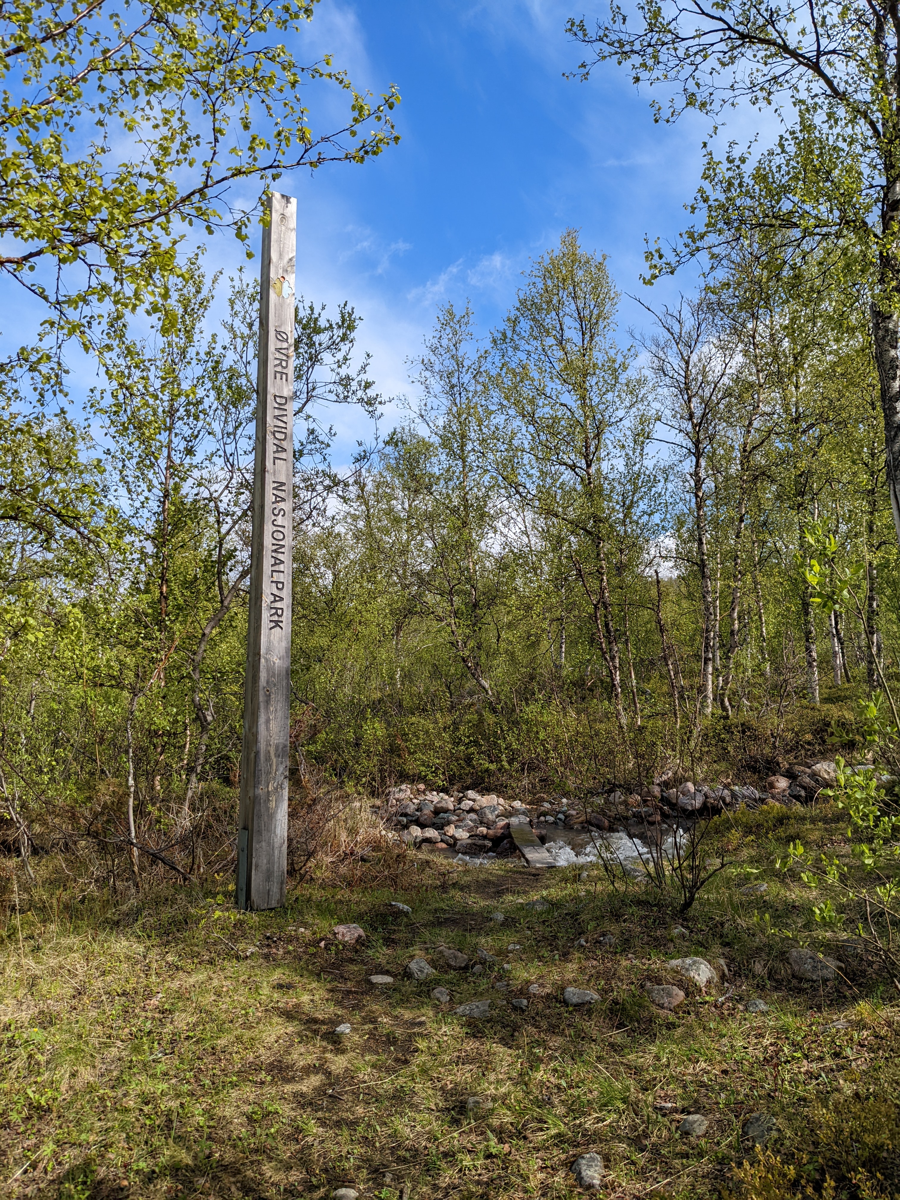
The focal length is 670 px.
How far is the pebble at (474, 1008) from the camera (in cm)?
380.1
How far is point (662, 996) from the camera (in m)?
3.67
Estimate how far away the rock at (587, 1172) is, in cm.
249.0
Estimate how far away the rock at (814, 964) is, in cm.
386.9
